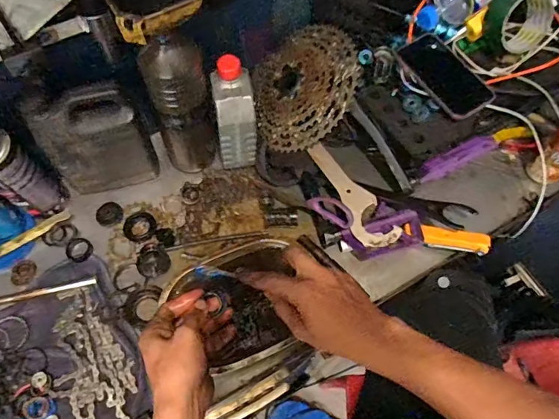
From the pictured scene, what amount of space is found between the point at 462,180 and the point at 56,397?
2.129 feet

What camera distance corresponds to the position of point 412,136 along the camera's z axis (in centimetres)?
65.0

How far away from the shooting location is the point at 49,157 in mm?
563

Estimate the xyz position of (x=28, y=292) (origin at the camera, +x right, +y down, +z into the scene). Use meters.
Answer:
(-0.354, 0.117, 0.596)

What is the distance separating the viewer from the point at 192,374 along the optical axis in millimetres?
417

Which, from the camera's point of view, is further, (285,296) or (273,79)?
(273,79)

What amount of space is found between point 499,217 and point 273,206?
1.129 feet

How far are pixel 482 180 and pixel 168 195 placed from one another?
47.8 cm

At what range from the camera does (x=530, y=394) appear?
1.248ft

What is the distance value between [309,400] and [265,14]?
1.067m

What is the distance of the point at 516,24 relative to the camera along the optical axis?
2.373 feet

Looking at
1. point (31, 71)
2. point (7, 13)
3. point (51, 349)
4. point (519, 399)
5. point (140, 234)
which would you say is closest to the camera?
point (519, 399)

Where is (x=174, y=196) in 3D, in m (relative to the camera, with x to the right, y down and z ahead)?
(-0.163, -0.020, 0.660)

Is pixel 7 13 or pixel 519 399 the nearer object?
pixel 519 399

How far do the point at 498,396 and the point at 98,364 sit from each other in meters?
0.456

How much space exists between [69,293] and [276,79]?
43.5 centimetres

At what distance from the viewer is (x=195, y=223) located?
0.650m

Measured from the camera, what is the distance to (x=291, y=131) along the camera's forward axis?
64.1 cm

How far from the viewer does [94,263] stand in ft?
2.010

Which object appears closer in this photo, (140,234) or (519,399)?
(519,399)

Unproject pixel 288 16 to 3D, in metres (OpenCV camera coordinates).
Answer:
(0.013, -0.301, 0.671)

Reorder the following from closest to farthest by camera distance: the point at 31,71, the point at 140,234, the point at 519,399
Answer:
1. the point at 519,399
2. the point at 31,71
3. the point at 140,234

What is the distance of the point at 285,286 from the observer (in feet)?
1.483
